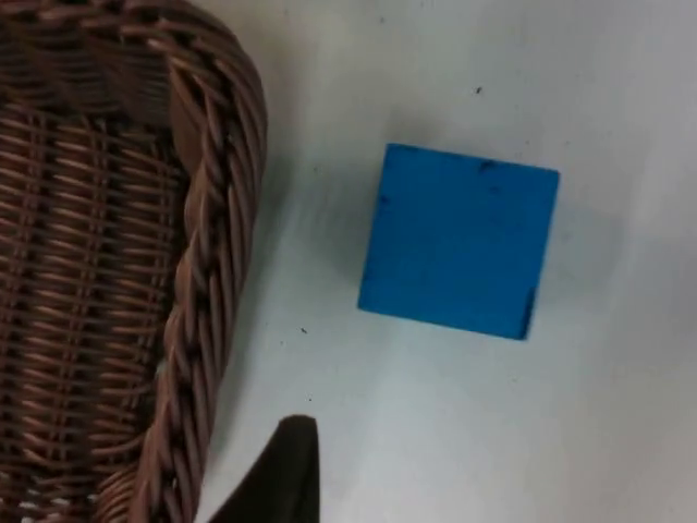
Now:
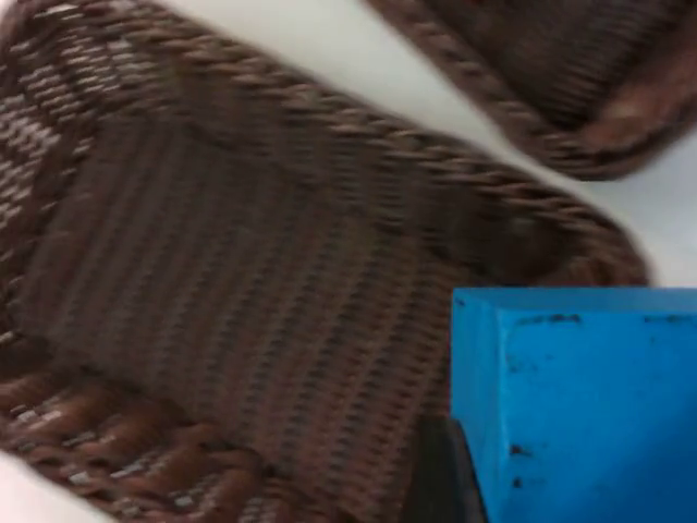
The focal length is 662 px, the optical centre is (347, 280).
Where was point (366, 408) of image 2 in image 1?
[37, 329]
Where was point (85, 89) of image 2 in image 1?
out of view
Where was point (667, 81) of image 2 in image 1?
out of view
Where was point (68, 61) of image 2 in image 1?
out of view
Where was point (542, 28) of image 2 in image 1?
out of view
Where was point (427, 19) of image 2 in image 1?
out of view
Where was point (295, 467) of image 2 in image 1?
out of view
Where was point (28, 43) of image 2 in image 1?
out of view
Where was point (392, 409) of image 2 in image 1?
[68, 321]
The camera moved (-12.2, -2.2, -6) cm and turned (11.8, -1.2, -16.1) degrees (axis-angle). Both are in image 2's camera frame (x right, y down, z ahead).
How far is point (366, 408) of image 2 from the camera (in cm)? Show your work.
In image 1: (37, 329)
Lens distortion: small
Without the rotation = (37, 329) rotated by (-11.8, 1.2, 16.1) degrees = (26, 378)
Parallax in x = 26 - 366 = -340 px
Pixels from centre = 26 - 347 = -321 px
Depth = (focal length * move right - pixels from centre * move ahead) / parallax = (662 * (-12.2) - (-321) * (-6)) / (-340) = (-8076.4 - 1926) / (-340) = -10002.4 / (-340) = 29.4 cm
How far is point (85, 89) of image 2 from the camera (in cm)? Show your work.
In image 1: out of view, so can't triangulate
Depth: about 32.0 cm
